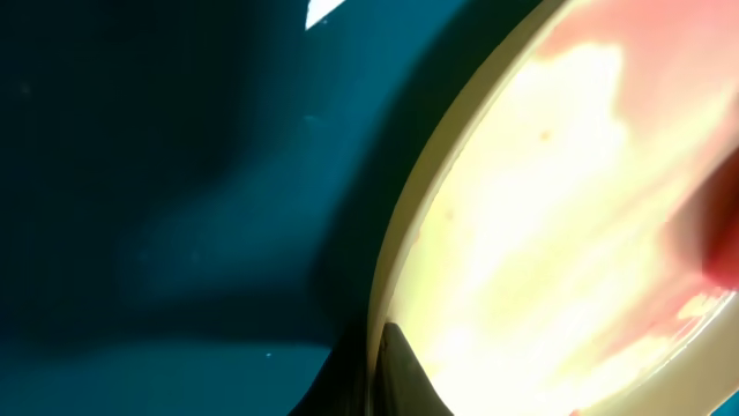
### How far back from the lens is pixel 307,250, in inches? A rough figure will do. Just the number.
3

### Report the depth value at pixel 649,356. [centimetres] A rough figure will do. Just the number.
15

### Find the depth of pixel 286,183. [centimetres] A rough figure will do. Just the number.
7

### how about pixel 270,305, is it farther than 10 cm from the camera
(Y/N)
N

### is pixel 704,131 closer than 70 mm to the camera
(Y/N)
N

